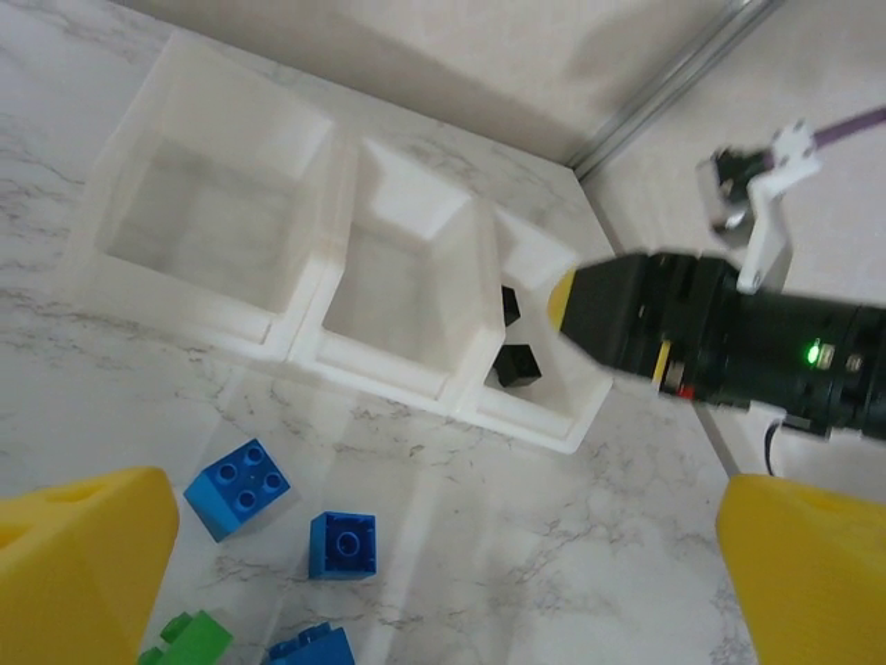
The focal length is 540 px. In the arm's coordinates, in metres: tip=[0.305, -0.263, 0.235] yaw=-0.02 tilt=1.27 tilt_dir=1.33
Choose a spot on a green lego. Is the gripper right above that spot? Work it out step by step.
Green lego: at (187, 642)
Going straight down, the gripper lands at: (173, 643)
Offset right in the picture ≈ 0.005 m
Offset up in the picture ≈ 0.001 m
Picture right, in the arm's axes = (cos(yaw), sin(yaw)) = (cos(-0.02), sin(-0.02)) = (1.000, -0.020)
Picture up, in the arm's axes = (-sin(yaw), cos(yaw)) = (0.020, 1.000)
Move = offset right · picture right + offset up · picture up = 0.005 · (1.000, -0.020) + 0.001 · (0.020, 1.000) = (0.005, 0.001) m
New position = tip + move = (0.305, -0.263) + (0.005, 0.001) = (0.310, -0.262) m
Length of the move = √(0.005² + 0.001²) = 0.005 m
Lined up (within 0.02 m)? 0.005 < 0.02, so yes
